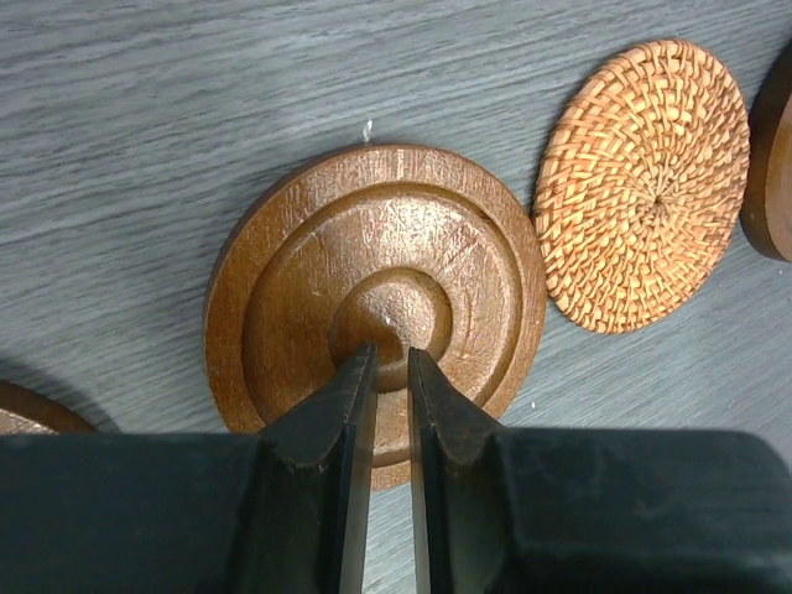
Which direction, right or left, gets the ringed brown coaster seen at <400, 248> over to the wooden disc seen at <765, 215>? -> right
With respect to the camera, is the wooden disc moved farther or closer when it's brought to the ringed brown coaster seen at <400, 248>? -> closer
